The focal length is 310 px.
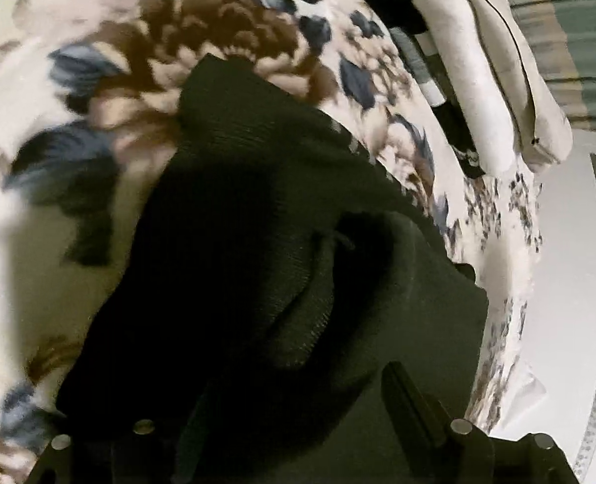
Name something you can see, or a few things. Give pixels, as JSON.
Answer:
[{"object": "floral blanket", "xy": [50, 98]}, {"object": "dark garment", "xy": [298, 257]}]

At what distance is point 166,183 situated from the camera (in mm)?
132

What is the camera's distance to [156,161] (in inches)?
5.09

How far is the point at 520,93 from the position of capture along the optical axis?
276 millimetres

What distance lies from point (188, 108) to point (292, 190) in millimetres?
70

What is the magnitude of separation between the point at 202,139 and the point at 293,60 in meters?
0.10

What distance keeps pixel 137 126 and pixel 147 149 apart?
13mm

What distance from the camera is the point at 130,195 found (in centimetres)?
12.2

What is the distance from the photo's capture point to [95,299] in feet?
0.36

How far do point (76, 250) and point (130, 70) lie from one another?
0.296 feet

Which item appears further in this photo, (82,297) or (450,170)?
(450,170)

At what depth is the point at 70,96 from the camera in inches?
3.90

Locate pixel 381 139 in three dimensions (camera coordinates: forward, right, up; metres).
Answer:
(0.253, 0.072, 0.092)

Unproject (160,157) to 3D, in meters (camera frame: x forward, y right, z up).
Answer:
(0.131, -0.065, 0.042)

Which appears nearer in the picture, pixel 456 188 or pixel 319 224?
pixel 319 224

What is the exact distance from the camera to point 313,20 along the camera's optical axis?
0.20 m

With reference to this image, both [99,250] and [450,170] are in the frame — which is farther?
[450,170]

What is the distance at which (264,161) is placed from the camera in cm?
15.3
